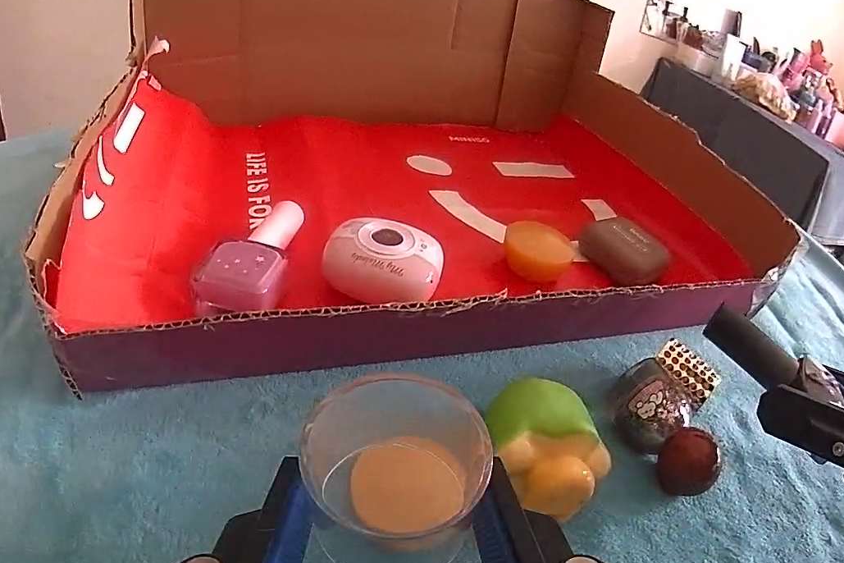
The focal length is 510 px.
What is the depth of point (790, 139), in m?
0.800
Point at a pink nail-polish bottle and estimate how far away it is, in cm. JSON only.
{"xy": [239, 276], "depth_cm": 19.3}
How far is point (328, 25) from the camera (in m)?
0.315
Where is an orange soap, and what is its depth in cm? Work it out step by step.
Pixel: (540, 254)
Endpoints: (503, 241), (572, 264)
Apparent size = sqrt((572 - 503)^2 + (264 - 241)^2) = 73 px
Physical size ≈ 3.6 cm
Depth = focal length * physical size / apparent size = 510 * 3.6 / 73 = 25.2 cm
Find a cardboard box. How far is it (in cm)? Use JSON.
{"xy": [267, 36], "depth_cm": 31.0}
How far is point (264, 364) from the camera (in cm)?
18.0
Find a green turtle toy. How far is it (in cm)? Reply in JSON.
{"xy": [549, 447], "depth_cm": 14.5}
